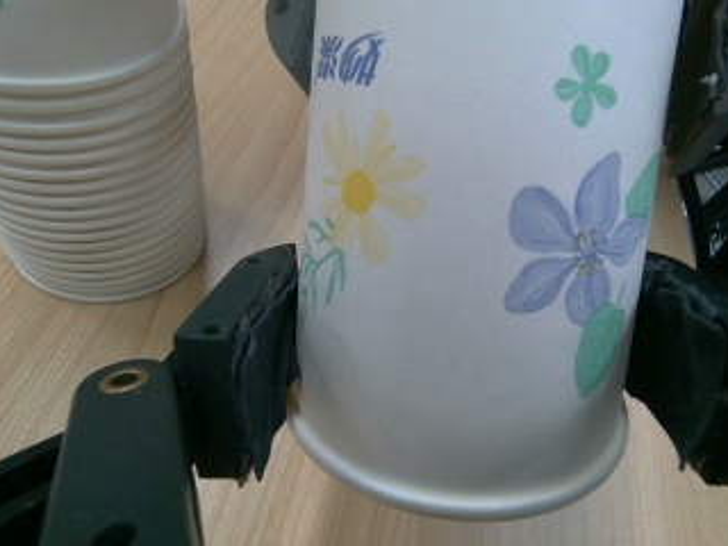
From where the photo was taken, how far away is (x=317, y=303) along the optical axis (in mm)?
82

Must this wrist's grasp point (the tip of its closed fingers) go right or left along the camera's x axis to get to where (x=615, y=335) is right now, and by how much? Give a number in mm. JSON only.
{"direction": "right", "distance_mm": 20}

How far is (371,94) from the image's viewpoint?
0.222ft

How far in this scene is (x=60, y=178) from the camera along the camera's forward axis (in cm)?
14.0

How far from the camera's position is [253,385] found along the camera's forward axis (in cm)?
7.7

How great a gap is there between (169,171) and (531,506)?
0.141m

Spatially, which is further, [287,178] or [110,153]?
[287,178]

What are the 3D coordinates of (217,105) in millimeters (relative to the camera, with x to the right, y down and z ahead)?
(-77, -89, 267)

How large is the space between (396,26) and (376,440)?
2.38 inches

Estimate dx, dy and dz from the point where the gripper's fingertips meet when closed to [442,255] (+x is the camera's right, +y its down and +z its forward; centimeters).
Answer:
(-0.9, -0.9, -4.3)

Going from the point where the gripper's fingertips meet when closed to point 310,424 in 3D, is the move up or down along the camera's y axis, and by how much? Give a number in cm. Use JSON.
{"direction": "down", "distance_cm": 2.0}

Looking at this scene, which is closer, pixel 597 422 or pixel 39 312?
pixel 597 422

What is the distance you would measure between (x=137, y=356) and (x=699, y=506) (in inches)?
8.75

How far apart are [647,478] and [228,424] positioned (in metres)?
0.184

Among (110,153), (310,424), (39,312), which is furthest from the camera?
(39,312)

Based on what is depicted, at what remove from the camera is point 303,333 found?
8.7 centimetres

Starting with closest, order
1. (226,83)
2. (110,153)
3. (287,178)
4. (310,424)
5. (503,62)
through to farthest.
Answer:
(503,62) → (310,424) → (110,153) → (287,178) → (226,83)

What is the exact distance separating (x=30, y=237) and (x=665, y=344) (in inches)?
6.97

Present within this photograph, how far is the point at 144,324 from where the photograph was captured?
0.623 ft

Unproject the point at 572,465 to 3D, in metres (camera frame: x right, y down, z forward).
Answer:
(0.034, 0.032, 0.078)

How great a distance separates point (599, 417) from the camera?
7.9 centimetres

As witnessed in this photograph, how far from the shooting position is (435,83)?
63 millimetres

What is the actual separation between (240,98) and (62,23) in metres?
0.167

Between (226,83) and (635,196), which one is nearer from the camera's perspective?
(635,196)

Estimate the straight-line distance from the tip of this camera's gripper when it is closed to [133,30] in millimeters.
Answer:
100

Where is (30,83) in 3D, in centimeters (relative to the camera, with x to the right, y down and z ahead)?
(-7.5, -4.3, 11.7)

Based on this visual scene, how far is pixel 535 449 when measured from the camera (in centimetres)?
7.5
